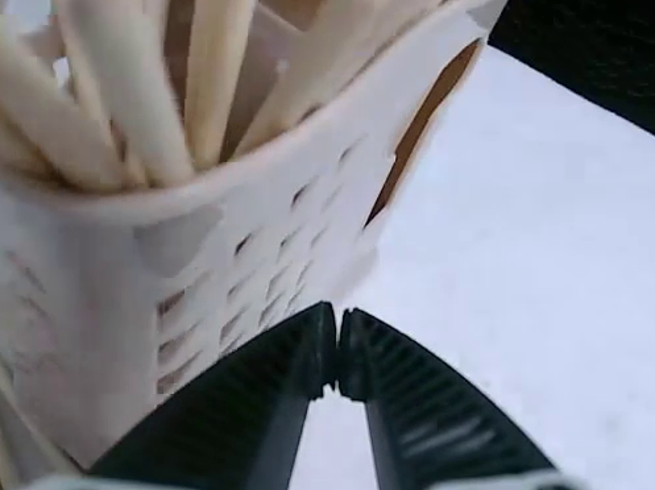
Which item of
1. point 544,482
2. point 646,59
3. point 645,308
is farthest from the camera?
point 646,59

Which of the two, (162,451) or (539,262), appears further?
(539,262)

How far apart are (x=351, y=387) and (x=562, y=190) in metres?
0.246

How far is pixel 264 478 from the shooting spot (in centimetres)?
9.4

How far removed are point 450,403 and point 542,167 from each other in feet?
0.875

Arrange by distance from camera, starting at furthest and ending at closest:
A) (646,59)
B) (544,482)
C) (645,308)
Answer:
(646,59) > (645,308) > (544,482)

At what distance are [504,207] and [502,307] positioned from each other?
0.206 feet

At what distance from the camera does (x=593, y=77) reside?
2.118 feet

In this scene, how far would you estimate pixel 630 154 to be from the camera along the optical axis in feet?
1.159

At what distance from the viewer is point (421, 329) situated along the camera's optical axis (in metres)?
0.257

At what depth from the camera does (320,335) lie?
0.124 metres

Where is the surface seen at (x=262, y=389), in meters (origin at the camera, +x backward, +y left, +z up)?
(-0.105, 0.011, -0.025)

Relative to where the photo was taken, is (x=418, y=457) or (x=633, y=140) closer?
(x=418, y=457)

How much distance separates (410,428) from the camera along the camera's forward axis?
0.092 metres

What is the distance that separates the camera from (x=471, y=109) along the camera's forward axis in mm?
350

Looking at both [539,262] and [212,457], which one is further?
[539,262]

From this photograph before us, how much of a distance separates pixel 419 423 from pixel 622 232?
26.9 centimetres

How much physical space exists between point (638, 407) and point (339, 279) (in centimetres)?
14.3

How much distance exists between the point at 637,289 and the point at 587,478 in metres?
0.108

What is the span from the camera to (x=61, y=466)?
20.7cm

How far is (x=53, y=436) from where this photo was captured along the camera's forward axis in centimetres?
20.5

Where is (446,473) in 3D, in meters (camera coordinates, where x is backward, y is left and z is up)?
(-0.083, -0.016, -0.032)

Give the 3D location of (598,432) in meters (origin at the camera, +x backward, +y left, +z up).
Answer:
(-0.247, -0.114, -0.079)
